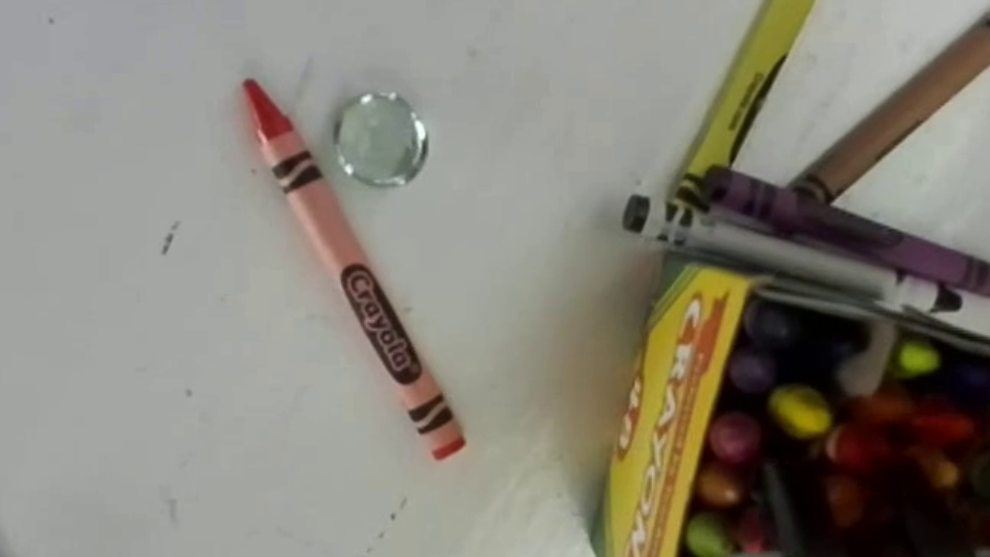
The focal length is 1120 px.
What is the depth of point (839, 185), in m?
0.260
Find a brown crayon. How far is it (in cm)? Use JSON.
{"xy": [934, 94], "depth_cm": 26.0}
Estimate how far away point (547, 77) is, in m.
0.249
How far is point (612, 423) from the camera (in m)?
0.267
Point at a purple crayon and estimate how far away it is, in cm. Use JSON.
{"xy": [866, 233], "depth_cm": 25.7}
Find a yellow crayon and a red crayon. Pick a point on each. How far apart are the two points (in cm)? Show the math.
Yellow crayon: pixel (764, 60), depth ~ 25.1 cm
Red crayon: pixel (351, 274), depth ~ 24.5 cm
Offset in the image plane ~ 10.3 cm
Depth offset = 25.1 - 24.5 = 0.6 cm
Total distance = sqrt(offset in the image plane**2 + depth offset**2) = sqrt(10.3**2 + 0.6**2) = 10.3 cm
